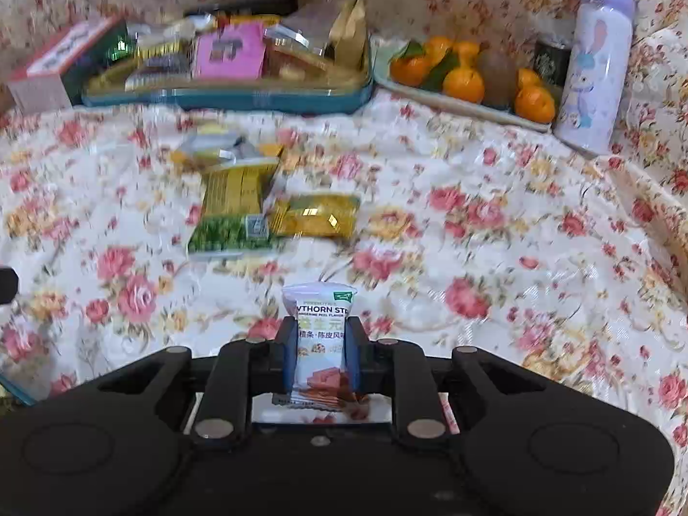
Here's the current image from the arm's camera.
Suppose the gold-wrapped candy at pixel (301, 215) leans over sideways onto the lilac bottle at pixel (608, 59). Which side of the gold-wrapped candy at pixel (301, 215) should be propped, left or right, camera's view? Right.
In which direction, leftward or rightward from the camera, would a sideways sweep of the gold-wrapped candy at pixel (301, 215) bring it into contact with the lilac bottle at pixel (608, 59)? Rightward.
